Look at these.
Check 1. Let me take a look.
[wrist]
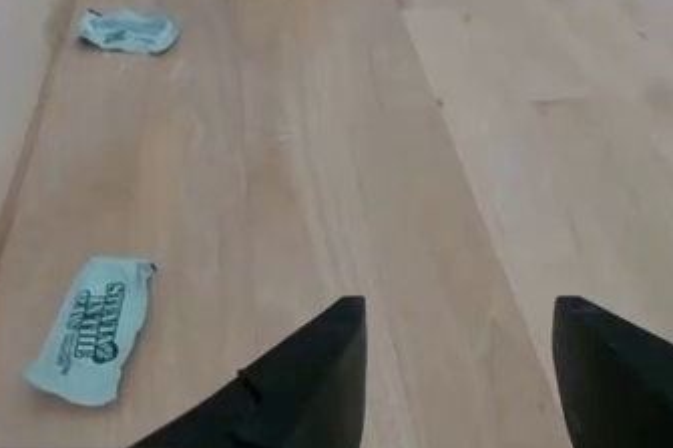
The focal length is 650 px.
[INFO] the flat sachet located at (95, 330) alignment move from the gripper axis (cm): 11.3 to the left / 5.9 down
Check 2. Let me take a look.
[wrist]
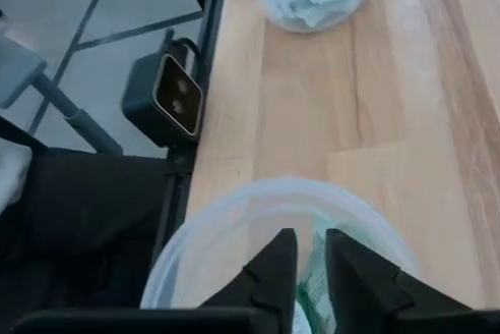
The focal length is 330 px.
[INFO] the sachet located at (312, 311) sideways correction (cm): 0.5 to the right
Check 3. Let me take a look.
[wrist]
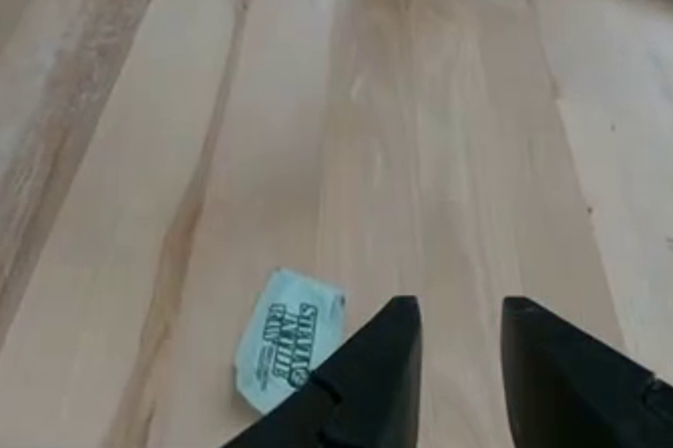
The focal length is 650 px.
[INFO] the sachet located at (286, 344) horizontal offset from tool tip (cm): 4.8 to the left
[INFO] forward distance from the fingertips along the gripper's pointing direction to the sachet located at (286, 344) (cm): 9.8
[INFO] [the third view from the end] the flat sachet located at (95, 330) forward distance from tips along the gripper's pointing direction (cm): 9.7
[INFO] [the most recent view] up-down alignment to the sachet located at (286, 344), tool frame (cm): 6.5 down
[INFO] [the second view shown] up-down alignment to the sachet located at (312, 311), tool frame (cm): 4.7 down
